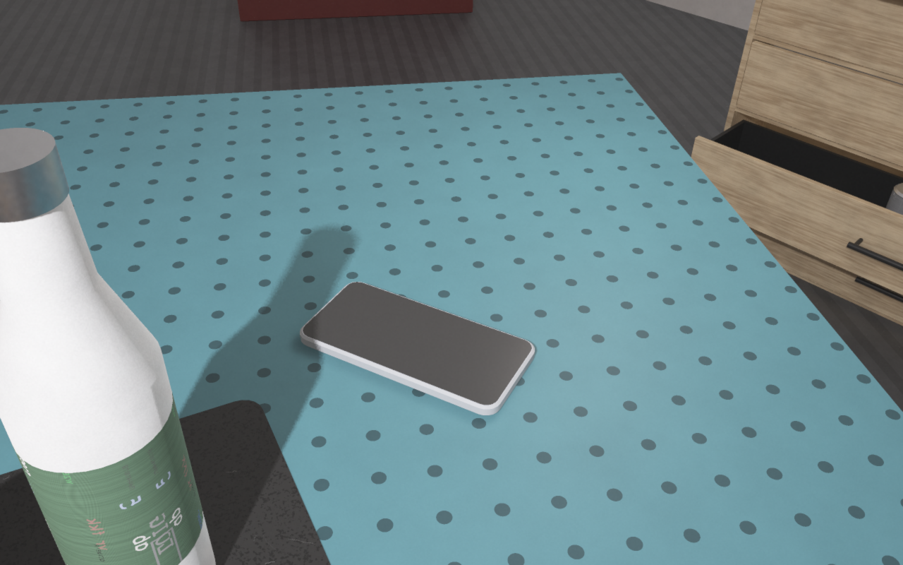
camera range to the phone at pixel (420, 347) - 52.0 centimeters.
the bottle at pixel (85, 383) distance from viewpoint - 28.5 centimeters.
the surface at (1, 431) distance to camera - 46.7 centimeters.
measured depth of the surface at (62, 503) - 31.2 centimeters.
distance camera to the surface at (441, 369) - 50.3 centimeters.
